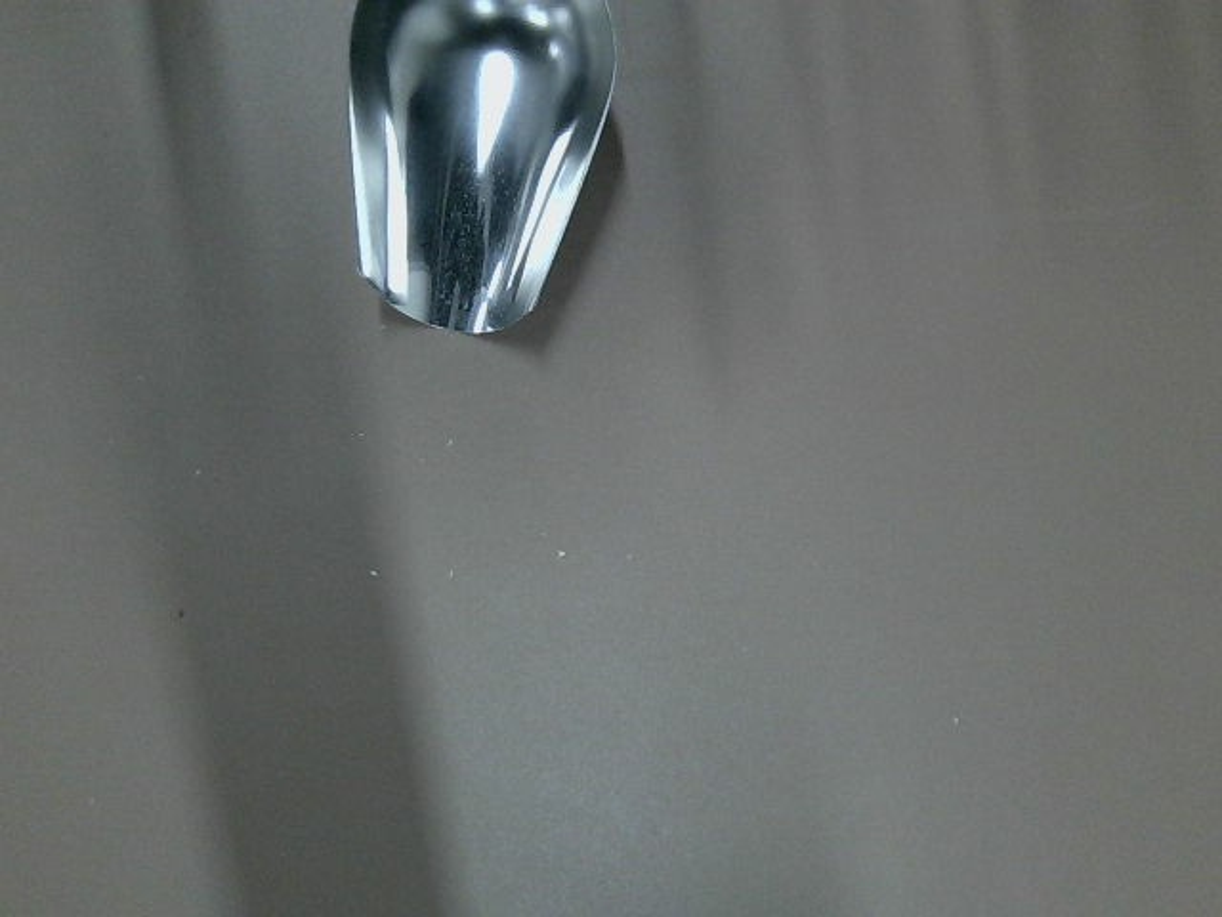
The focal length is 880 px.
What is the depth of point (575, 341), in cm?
36.0
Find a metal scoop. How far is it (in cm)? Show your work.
Position in the image: (482, 96)
Edge pixels: (354, 167), (587, 167)
Size in pixels = 587 - 354 = 233 px
Real size ≈ 8.6 cm
Depth = focal length × real size / size in pixels = 880 × 8.6 / 233 = 32.5 cm
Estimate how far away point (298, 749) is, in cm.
36.3
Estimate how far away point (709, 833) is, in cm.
37.4
